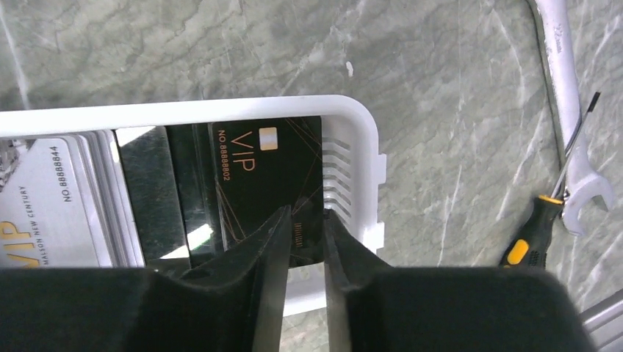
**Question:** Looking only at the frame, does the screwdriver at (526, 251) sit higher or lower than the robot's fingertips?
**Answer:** Lower.

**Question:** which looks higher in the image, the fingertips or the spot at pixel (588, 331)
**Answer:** The fingertips.

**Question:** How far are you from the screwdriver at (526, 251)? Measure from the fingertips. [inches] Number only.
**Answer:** 6.9

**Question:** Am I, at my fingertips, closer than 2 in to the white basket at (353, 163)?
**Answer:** Yes.

